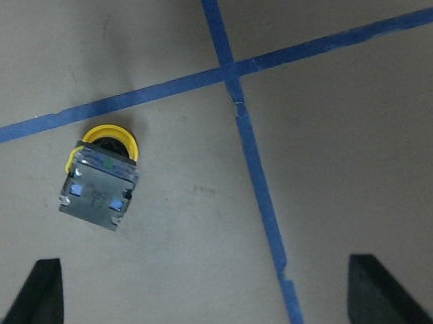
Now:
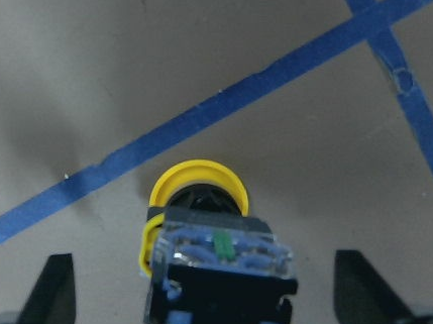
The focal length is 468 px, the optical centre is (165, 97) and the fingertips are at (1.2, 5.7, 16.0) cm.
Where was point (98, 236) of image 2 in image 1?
[46, 156]
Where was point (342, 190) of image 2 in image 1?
[194, 162]
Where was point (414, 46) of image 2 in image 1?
[250, 92]
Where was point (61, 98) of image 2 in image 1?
[43, 71]
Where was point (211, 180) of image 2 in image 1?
[118, 137]
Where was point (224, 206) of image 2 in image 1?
[118, 150]
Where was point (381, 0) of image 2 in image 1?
[236, 61]
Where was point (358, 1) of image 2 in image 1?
[224, 59]
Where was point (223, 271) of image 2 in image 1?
[100, 171]
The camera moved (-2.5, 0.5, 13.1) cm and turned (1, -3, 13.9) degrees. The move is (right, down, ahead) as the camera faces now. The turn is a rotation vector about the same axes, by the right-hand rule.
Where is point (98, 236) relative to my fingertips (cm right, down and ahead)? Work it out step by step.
Match in image 1: (46, 156)
Lens distortion: small
Without the rotation = (46, 156) rotated by (-1, 3, -13.9) degrees = (90, 187)
Shift in y = 187 − 236 = -49 px
Pixels from centre = 187 − 97 = 90 px
Depth = (focal length × move down − pixels from centre × move ahead) / shift = (468 × 0.5 − 90 × 13.1) / (-49) = (234 − 1179) / (-49) = -945 / (-49) = 19.3 cm
Right of the camera = (x − centre x) × depth / focal length = (98 − 165) × 19.3 / 468 = -2.8 cm
Down from the camera = (y − centre y) × depth / focal length = (236 − 97) × 19.3 / 468 = 5.7 cm
From the fingertips = (right, down, depth) − fingertips = (-2.8, 5.7, 19.3) − (1.2, 5.7, 16.0) = (-4.0, 0.0, 3.3) cm
Is that point where the fingertips would close? no
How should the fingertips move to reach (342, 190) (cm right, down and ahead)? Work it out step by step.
Match in image 1: (194, 162)
Lens distortion: small
Without the rotation = (194, 162) rotated by (-1, 3, -13.9) degrees = (234, 159)
Shift in x = 234 − 342 = -108 px
Pixels from centre = 234 − 165 = 69 px
Depth = (focal length × move right − pixels from centre × move ahead) / shift = (468 × (-2.5) − 69 × 13.1) / (-108) = (-1170 − 903.9) / (-108) = -2073.9 / (-108) = 19.2 cm
Right of the camera = (x − centre x) × depth / focal length = (342 − 165) × 19.2 / 468 = 7.3 cm
Down from the camera = (y − centre y) × depth / focal length = (190 − 97) × 19.2 / 468 = 3.8 cm
From the fingertips = (right, down, depth) − fingertips = (7.3, 3.8, 19.2) − (1.2, 5.7, 16.0) = (6.1, -1.9, 3.2) cm
Is that point where the fingertips would close? no
